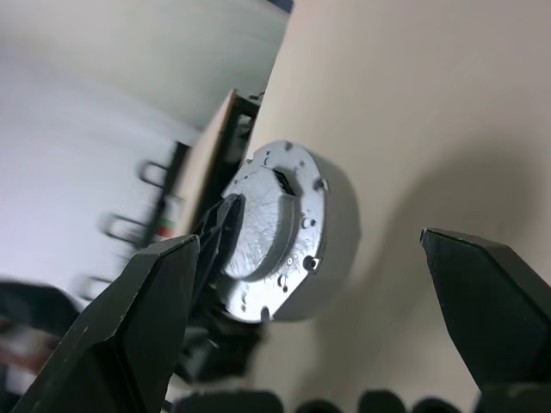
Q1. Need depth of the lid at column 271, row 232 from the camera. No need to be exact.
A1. 139 mm or so.

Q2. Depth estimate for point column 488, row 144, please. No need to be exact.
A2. Roughly 168 mm.

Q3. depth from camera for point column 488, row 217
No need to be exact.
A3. It's roughly 156 mm from the lens.

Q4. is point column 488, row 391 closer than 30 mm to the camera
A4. nope

